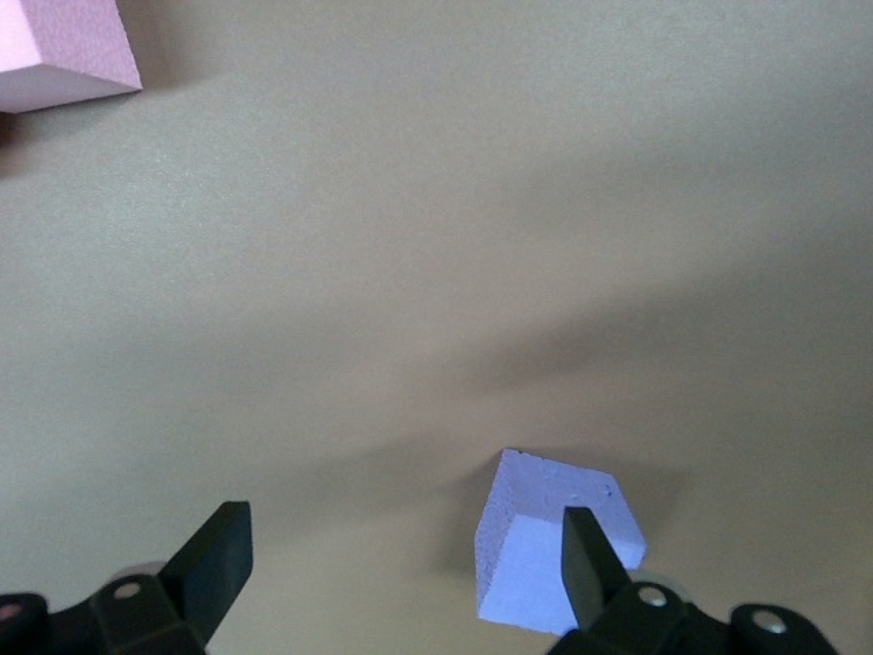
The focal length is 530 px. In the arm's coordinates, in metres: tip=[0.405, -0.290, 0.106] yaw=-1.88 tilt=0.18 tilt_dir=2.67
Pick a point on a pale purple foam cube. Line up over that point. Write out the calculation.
Pale purple foam cube: pixel (64, 48)
Spot straight below the gripper: (426, 396)
Offset right in the picture: about -0.124 m
Offset up in the picture: about 0.156 m
Picture right, in the arm's axes = (cos(yaw), sin(yaw)) = (cos(-1.88), sin(-1.88)) = (-0.304, -0.953)
Picture up, in the arm's axes = (-sin(yaw), cos(yaw)) = (0.953, -0.304)
Move = offset right * picture right + offset up * picture up = -0.124 * (-0.304, -0.953) + 0.156 * (0.953, -0.304) = (0.186, 0.071) m
Target = tip + move = (0.405, -0.290) + (0.186, 0.071) = (0.591, -0.219) m
Distance to move = sqrt(0.186^2 + 0.071^2) = 0.199 m
Lined up already (within 0.02 m)? 0.199 >= 0.02, so no
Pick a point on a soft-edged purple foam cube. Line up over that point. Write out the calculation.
Soft-edged purple foam cube: pixel (520, 587)
Spot straight below the gripper: (426, 396)
Offset right in the picture: about 0.044 m
Offset up in the picture: about -0.071 m
Picture right, in the arm's axes = (cos(yaw), sin(yaw)) = (cos(-1.88), sin(-1.88)) = (-0.304, -0.953)
Picture up, in the arm's axes = (-sin(yaw), cos(yaw)) = (0.953, -0.304)
Move = offset right * picture right + offset up * picture up = 0.044 * (-0.304, -0.953) + (-0.071) * (0.953, -0.304) = (-0.081, -0.020) m
Target = tip + move = (0.405, -0.290) + (-0.081, -0.020) = (0.324, -0.310) m
Distance to move = sqrt((-0.081)^2 + (-0.020)^2) = 0.083 m
Lined up already (within 0.02 m)? 0.083 >= 0.02, so no
